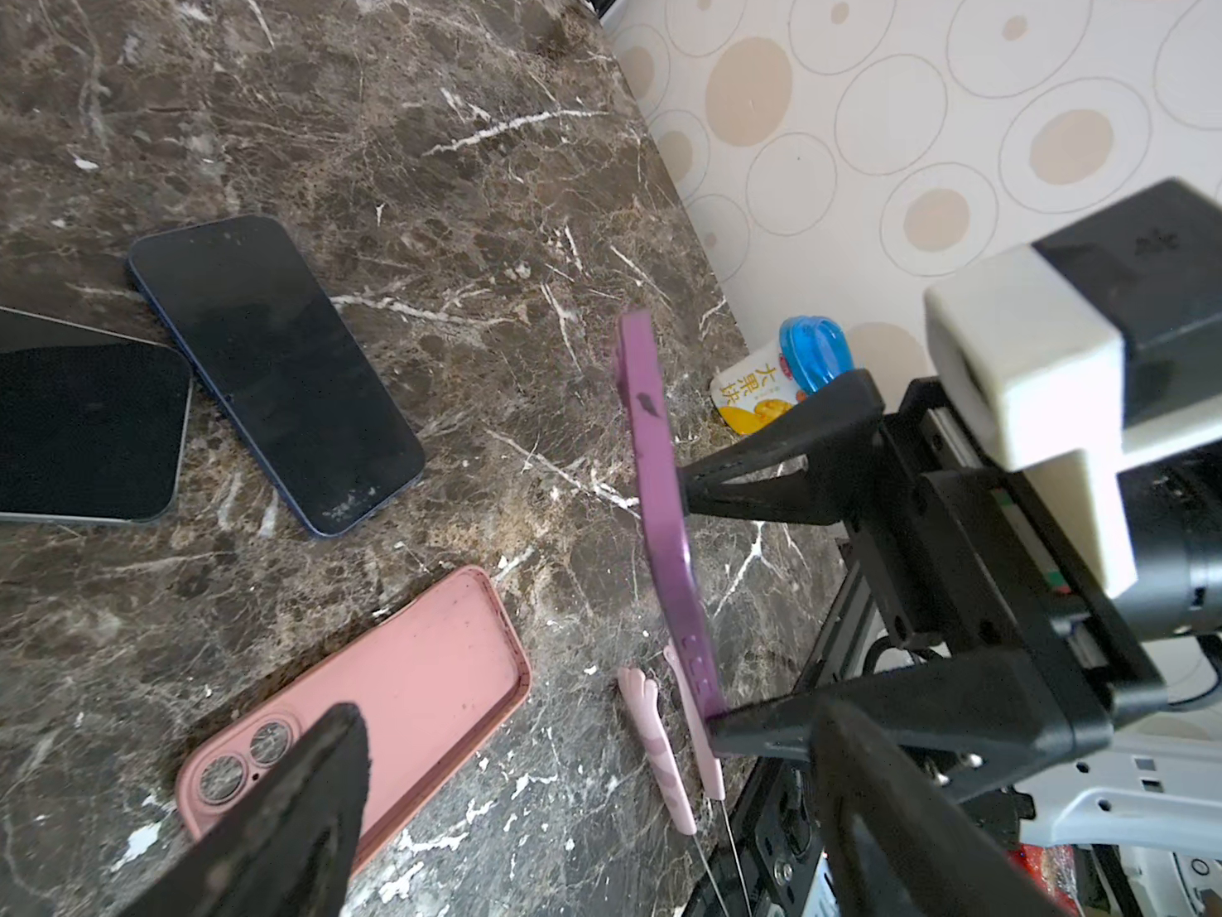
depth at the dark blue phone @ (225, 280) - 10.1 inches
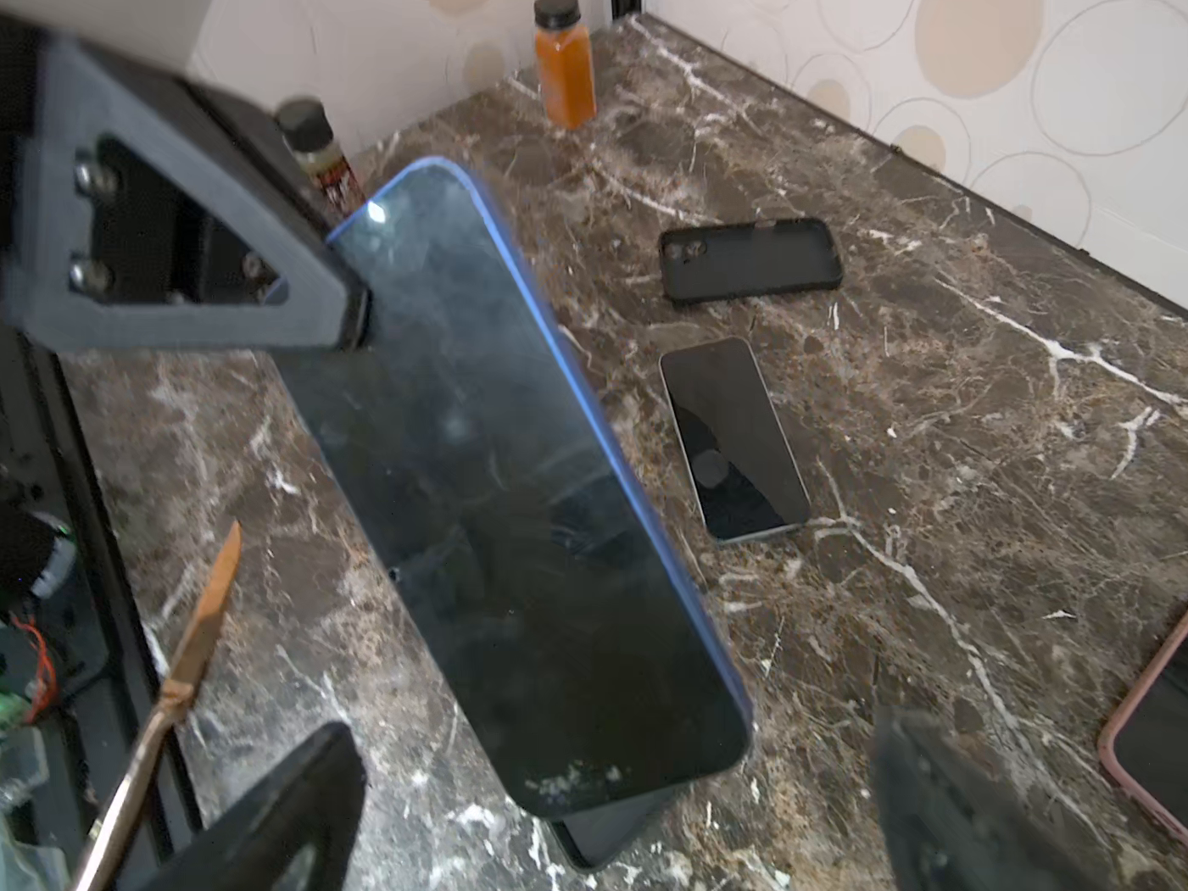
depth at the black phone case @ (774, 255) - 19.0 inches
